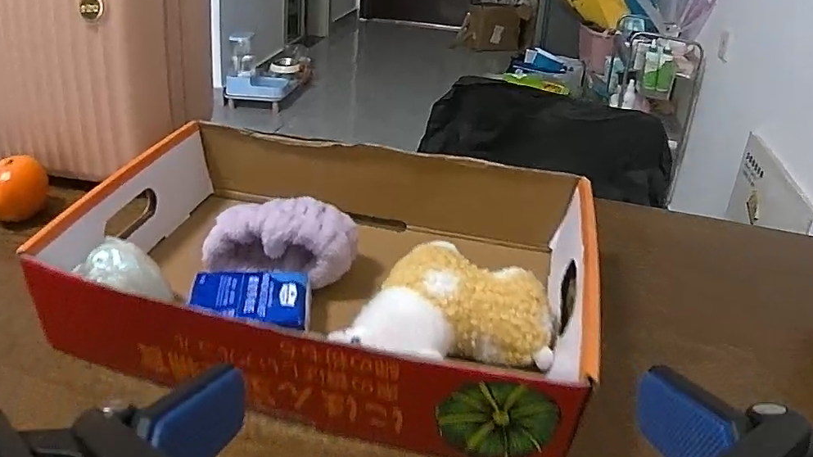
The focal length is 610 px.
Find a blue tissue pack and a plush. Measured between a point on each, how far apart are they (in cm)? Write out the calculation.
Blue tissue pack: pixel (276, 299), depth ≈ 35.7 cm
Plush: pixel (308, 236), depth ≈ 37.9 cm
Offset across the image ≈ 4.1 cm
Depth offset = 37.9 − 35.7 = 2.2 cm
Distance = √(offset across the image² + depth offset²) = √(4.1² + 2.2²) = 4.7 cm
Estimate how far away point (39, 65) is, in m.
0.440
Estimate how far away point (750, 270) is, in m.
0.489
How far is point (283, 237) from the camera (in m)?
0.375
